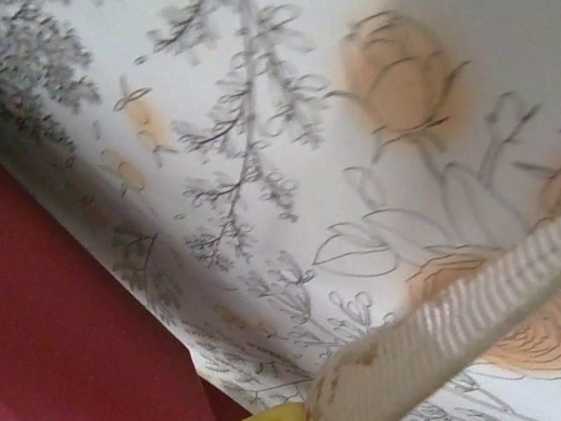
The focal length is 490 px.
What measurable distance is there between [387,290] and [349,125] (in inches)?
1.82

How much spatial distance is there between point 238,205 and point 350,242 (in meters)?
0.031

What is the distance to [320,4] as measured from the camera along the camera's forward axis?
0.072 metres

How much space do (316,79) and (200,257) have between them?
0.091 m

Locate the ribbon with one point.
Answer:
(482, 300)

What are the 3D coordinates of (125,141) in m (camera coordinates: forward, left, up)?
(0.131, 0.041, 0.018)

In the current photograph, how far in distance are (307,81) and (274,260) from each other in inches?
2.43

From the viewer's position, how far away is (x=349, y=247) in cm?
11.0

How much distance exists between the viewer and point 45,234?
160 mm

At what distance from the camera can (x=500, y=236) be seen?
0.084m

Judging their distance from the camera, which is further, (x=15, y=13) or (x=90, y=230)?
(x=90, y=230)

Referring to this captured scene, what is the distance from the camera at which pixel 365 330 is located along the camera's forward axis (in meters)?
0.134

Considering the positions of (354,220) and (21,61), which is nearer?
(354,220)

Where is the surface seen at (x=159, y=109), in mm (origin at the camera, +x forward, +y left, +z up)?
(112, 27, 23)

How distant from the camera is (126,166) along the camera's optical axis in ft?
0.462

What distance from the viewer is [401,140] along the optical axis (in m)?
0.081

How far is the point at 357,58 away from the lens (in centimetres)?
7.5
